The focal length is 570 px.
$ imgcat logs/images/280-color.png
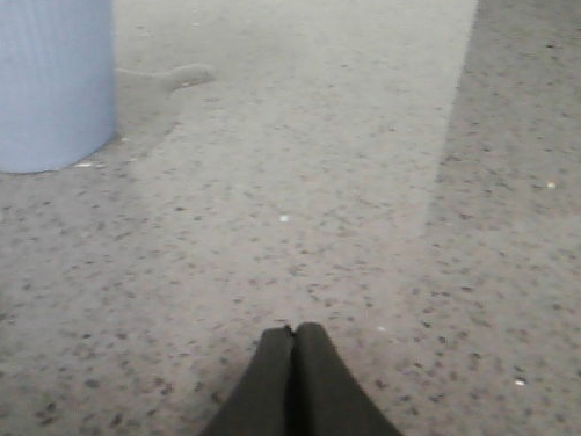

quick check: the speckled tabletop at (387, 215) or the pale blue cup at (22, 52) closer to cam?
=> the pale blue cup
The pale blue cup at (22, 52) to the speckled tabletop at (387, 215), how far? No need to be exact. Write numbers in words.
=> one hundred thirty-three millimetres
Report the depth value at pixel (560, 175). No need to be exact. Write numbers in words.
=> two hundred thirty-five millimetres
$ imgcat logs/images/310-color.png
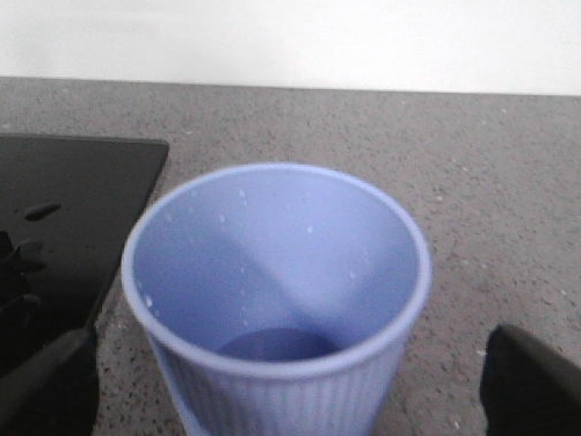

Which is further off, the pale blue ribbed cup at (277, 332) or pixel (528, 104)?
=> pixel (528, 104)
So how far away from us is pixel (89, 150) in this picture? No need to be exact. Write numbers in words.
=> three hundred eighty-one millimetres
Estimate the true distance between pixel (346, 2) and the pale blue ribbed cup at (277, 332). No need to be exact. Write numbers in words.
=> two hundred ninety-four millimetres
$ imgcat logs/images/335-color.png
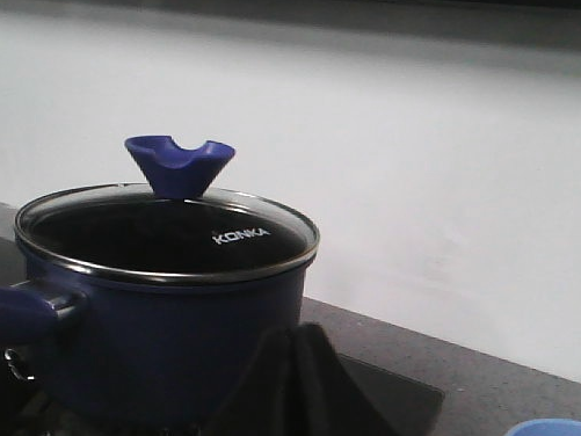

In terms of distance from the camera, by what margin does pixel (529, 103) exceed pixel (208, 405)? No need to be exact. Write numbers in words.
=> one hundred eighty millimetres
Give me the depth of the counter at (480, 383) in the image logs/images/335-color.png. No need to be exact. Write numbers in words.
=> four hundred eighty-nine millimetres
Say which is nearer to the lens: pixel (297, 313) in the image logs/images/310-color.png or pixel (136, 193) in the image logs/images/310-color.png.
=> pixel (297, 313) in the image logs/images/310-color.png
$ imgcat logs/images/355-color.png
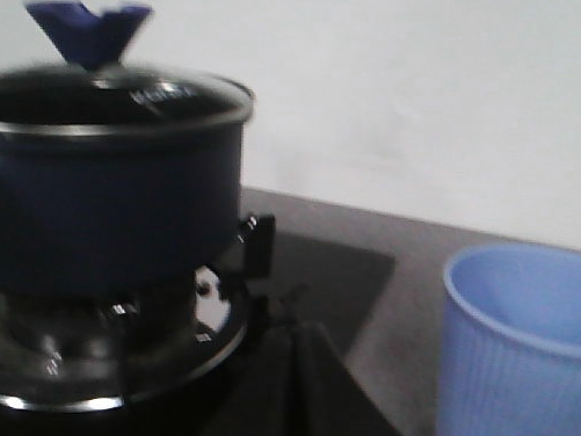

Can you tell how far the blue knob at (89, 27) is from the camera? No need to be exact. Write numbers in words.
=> two hundred eighty millimetres
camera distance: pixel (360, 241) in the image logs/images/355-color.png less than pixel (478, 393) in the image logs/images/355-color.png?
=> no
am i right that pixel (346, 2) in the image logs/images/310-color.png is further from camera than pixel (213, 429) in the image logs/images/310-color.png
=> yes
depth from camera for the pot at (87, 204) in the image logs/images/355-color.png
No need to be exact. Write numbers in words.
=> two hundred fifty millimetres
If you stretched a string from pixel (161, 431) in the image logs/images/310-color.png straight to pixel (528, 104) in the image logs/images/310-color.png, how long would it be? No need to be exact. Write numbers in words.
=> three hundred seventy-seven millimetres
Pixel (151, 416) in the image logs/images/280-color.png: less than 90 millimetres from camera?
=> no
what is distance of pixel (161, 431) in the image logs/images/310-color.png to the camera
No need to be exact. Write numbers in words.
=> two hundred thirty millimetres
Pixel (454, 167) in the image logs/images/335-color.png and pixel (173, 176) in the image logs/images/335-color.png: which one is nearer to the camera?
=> pixel (173, 176) in the image logs/images/335-color.png
